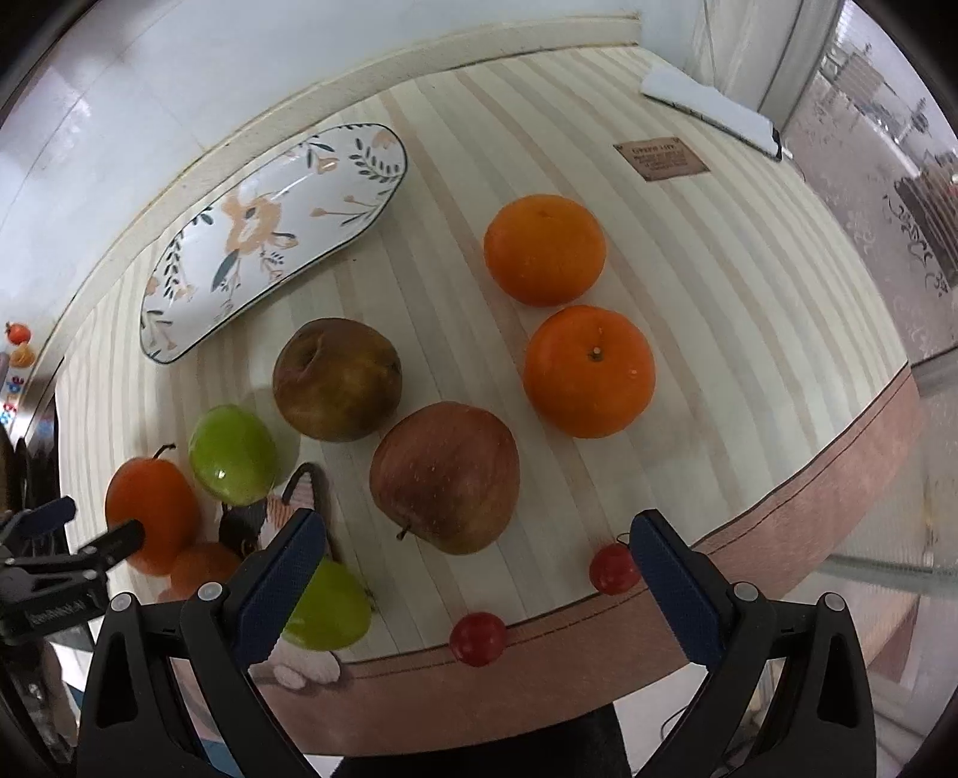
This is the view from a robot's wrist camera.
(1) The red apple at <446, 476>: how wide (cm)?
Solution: Around 6.4 centimeters.
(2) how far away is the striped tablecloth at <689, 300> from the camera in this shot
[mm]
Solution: Around 197 millimeters.
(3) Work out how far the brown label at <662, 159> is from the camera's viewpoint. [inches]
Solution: Around 8.8 inches.
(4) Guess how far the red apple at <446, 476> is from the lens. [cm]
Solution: Around 14.2 centimeters.
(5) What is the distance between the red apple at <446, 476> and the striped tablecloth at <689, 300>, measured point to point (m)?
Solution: Around 0.181 meters.
